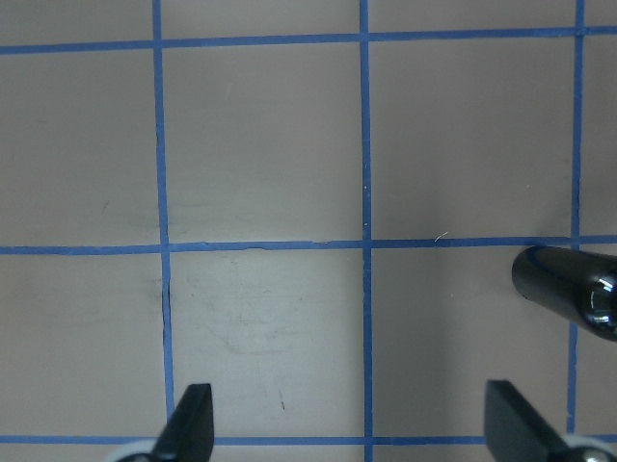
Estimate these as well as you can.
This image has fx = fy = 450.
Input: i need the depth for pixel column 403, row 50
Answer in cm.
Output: About 51.1 centimeters from the camera.
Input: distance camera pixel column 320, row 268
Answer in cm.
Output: That's 52.8 centimeters.
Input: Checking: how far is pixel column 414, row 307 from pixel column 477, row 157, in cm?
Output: They're about 19.0 centimeters apart.
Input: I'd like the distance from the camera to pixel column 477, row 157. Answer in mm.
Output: About 515 millimeters from the camera.
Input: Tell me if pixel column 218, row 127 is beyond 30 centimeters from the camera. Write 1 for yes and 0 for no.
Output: 1
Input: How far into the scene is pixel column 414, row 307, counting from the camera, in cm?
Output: That's 52.6 centimeters.
